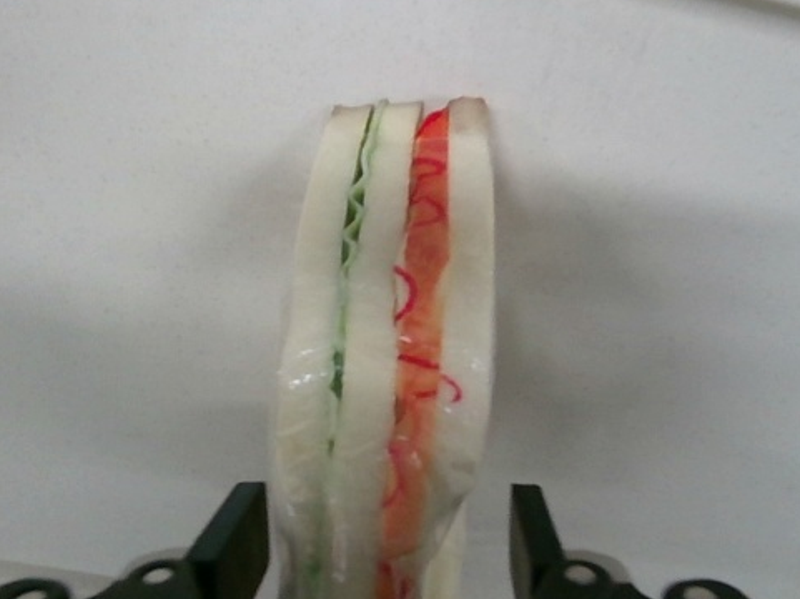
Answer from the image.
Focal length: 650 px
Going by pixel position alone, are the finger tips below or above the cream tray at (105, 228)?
below
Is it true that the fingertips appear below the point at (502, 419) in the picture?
yes
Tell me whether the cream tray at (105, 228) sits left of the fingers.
yes
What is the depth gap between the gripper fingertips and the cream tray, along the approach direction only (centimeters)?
about 5.2 centimeters
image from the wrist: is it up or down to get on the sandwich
up
